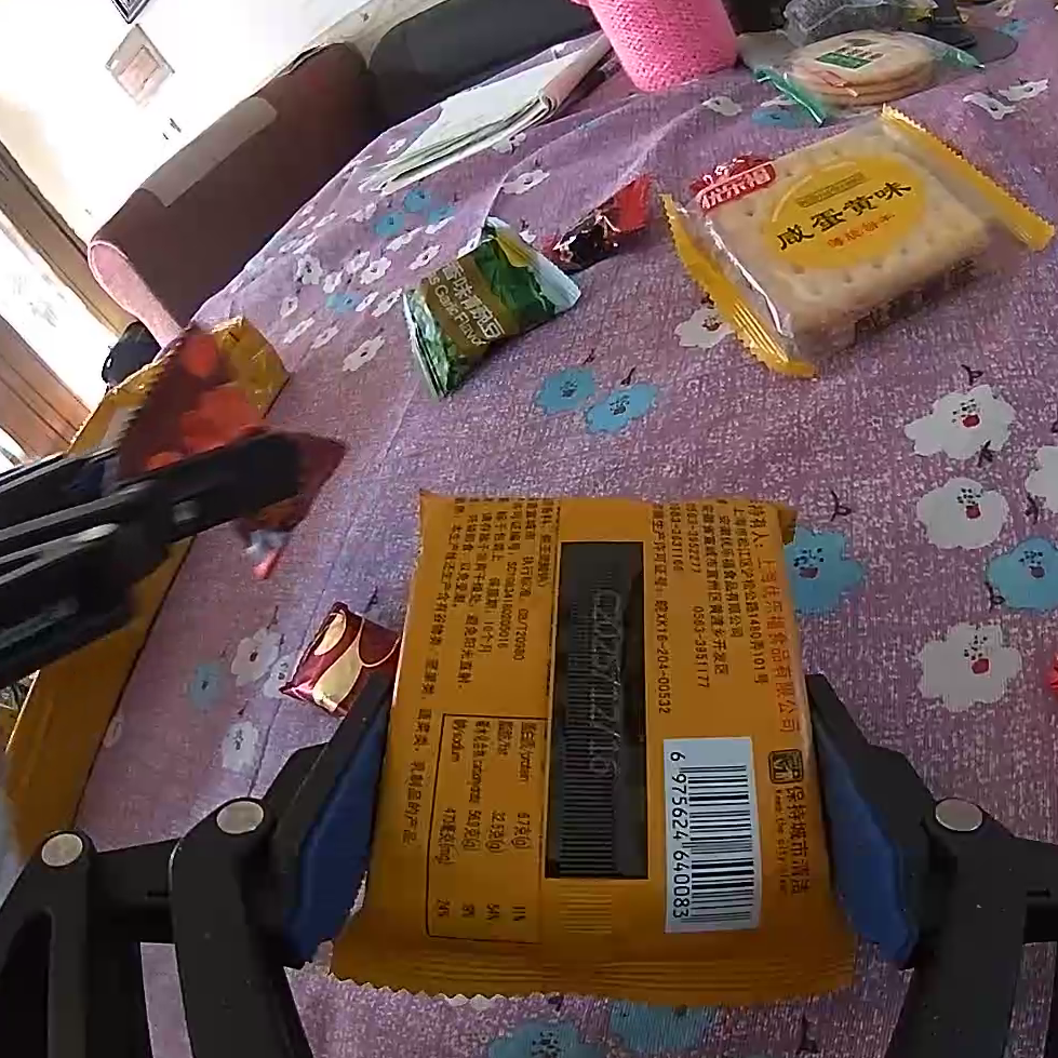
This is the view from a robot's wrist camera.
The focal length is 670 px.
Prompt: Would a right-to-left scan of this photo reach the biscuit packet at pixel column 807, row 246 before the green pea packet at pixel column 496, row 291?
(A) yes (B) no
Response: (A)

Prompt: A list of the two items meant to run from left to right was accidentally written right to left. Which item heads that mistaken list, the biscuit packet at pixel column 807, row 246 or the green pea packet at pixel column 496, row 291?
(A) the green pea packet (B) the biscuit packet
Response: (B)

